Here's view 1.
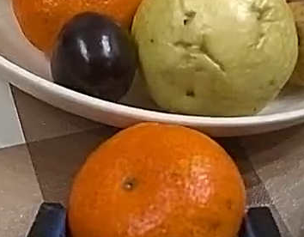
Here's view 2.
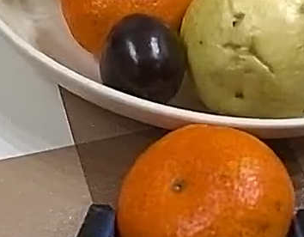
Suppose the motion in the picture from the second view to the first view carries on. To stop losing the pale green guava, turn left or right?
Left.
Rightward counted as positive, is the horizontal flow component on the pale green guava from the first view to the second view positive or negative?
Positive.
